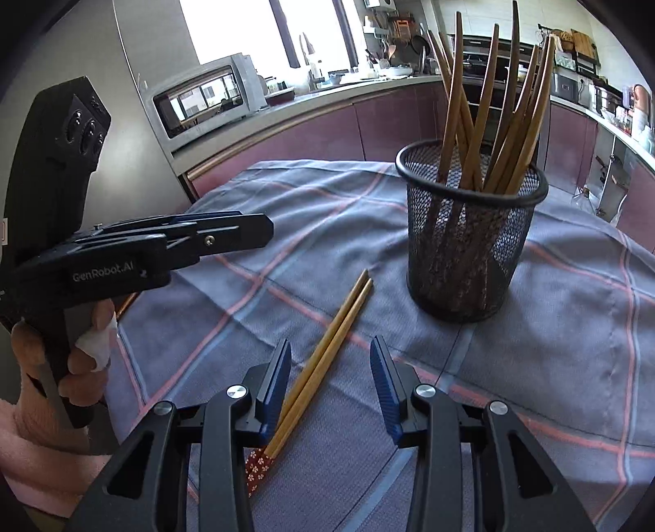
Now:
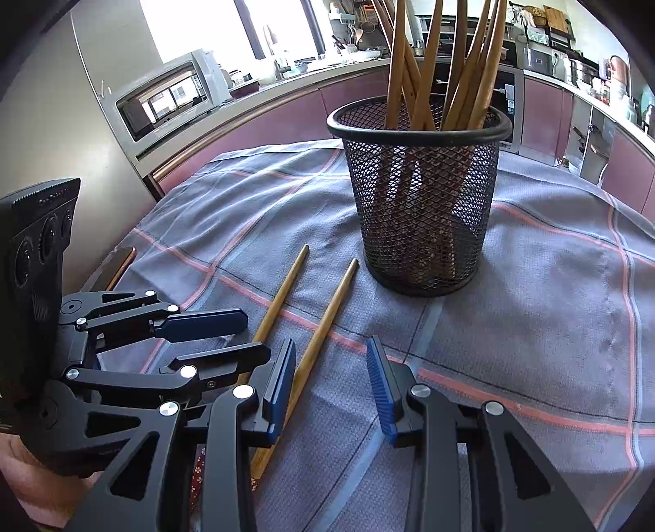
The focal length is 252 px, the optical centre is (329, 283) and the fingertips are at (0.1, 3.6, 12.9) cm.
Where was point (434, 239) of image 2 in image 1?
[472, 275]
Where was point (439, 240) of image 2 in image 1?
[476, 275]
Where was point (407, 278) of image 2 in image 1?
[446, 305]
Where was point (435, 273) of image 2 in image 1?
[470, 304]
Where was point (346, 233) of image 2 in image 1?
[391, 258]
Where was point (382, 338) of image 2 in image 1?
[421, 355]
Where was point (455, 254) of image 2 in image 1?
[487, 289]
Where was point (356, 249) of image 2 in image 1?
[400, 275]
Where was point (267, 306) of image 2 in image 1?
[318, 320]
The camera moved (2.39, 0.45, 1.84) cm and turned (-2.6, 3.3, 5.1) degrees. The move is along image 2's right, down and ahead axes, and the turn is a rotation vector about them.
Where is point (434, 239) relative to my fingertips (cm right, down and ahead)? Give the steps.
In image 1: (472, 275)
Lens distortion: too large to triangulate
Depth ≈ 11.1 cm
Right of the camera ≈ 5.0 cm
Down from the camera ≈ -2.1 cm
Offset = (right, down, depth) − fingertips = (5.0, -2.1, 11.1) − (0.1, 3.6, 12.9) = (4.9, -5.7, -1.8) cm
Would the fingertips close on that exact spot? no
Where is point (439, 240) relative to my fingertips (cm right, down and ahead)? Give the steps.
In image 1: (476, 275)
Lens distortion: too large to triangulate
Depth ≈ 11.1 cm
Right of the camera ≈ 5.3 cm
Down from the camera ≈ -2.1 cm
Offset = (right, down, depth) − fingertips = (5.3, -2.1, 11.1) − (0.1, 3.6, 12.9) = (5.2, -5.7, -1.8) cm
Would the fingertips close on that exact spot? no
